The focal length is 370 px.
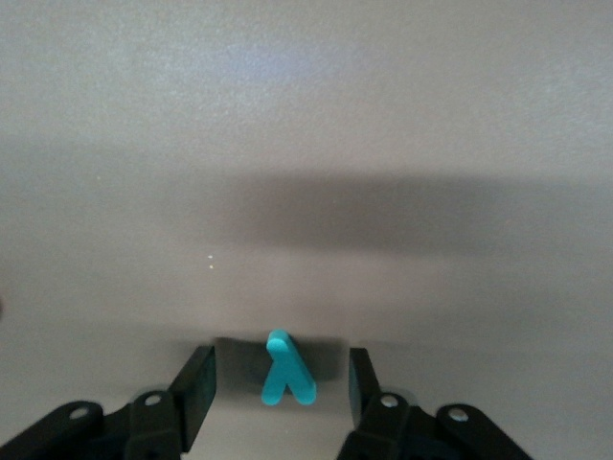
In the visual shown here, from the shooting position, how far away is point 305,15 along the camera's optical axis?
0.132 meters

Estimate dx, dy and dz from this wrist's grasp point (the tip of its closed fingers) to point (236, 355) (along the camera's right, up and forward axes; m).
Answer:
(-0.022, 0.005, 0.000)

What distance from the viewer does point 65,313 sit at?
0.160 metres

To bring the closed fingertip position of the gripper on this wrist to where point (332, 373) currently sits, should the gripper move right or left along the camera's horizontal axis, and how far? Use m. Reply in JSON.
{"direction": "right", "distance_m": 0.022}

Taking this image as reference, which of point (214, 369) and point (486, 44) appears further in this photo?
point (214, 369)

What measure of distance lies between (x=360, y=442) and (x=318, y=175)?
0.092m

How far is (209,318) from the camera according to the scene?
0.525 feet

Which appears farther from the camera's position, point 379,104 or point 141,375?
point 141,375

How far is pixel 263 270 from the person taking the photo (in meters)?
0.155

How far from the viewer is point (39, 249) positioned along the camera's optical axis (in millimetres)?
154

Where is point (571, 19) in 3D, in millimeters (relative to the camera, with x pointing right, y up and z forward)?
(94, 76, 131)

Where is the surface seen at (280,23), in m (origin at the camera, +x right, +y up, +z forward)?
(-0.010, 0.075, 0.133)

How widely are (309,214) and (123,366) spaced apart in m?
0.110

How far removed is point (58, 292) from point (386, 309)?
141 mm

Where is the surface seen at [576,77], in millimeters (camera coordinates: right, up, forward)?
(99, 57, 136)

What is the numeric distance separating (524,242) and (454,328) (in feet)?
0.150

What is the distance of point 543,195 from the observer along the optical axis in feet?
0.479

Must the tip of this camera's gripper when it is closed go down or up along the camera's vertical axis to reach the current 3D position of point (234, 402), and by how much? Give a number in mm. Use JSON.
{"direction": "down", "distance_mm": 19}

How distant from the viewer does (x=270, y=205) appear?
148mm

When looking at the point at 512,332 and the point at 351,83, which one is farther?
the point at 512,332

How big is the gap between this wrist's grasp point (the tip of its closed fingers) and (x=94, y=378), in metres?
0.088

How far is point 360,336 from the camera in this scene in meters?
0.161

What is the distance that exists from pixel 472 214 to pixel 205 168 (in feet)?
0.353

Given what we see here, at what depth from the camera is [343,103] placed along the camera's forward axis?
0.139 metres

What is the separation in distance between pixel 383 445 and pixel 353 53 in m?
0.125
